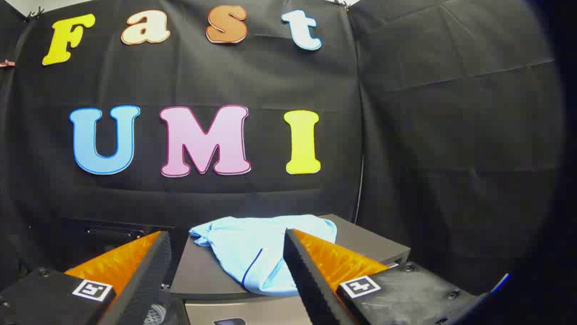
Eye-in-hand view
- Distance of the light blue garment at pixel (257, 247) from the lens, in mm?
= 395
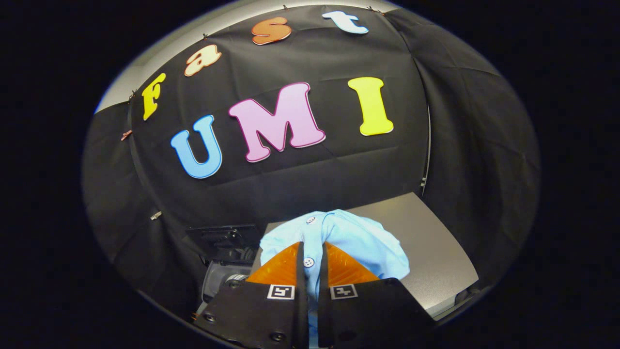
- Distance of the washer at pixel (225, 271) from the lens, in mm?
= 503
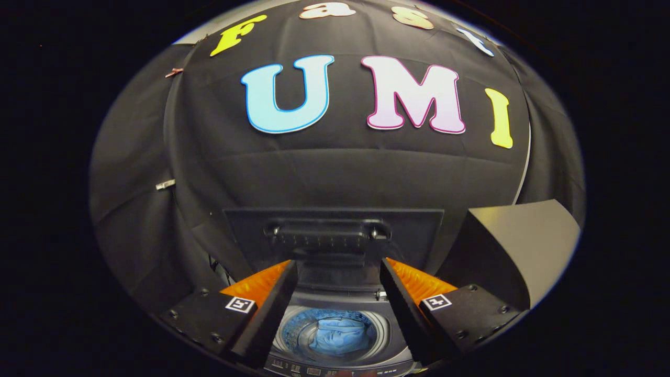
- Distance of the point at (250, 149) from the lens, in mm?
= 521
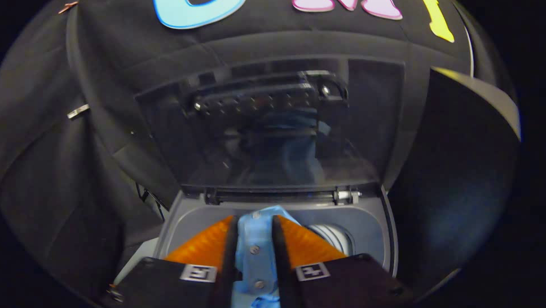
- Distance of the grey washing machine at pixel (369, 220) from the lens, in mm?
= 228
